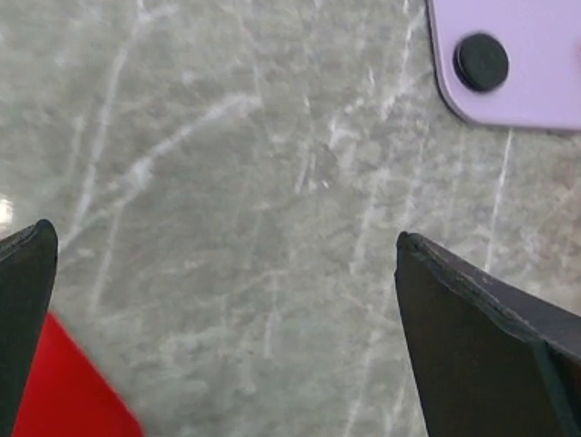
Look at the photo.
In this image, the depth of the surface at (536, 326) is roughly 91mm.
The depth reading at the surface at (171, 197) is 344mm.
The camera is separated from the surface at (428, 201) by 425mm.
